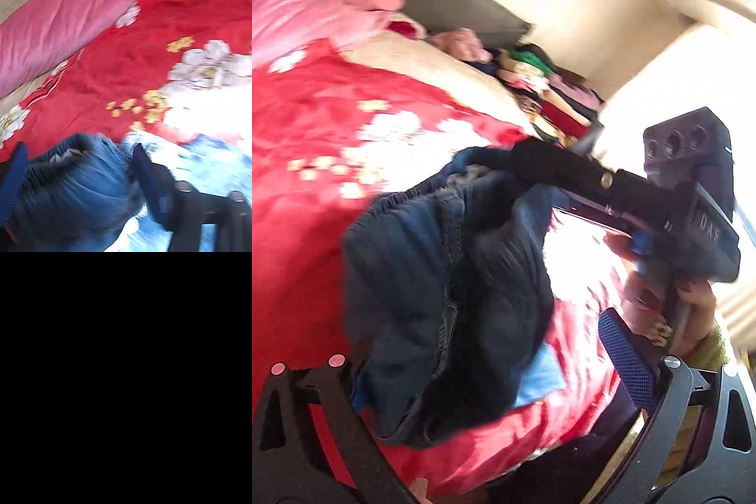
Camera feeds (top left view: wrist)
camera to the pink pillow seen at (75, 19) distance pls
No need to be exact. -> Approximately 49 centimetres.
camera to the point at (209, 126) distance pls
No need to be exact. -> Approximately 24 centimetres.
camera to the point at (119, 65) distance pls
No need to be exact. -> Approximately 39 centimetres.
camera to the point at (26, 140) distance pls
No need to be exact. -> Approximately 37 centimetres.
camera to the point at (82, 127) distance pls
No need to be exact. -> Approximately 34 centimetres.
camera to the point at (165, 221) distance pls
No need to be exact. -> Approximately 8 centimetres.
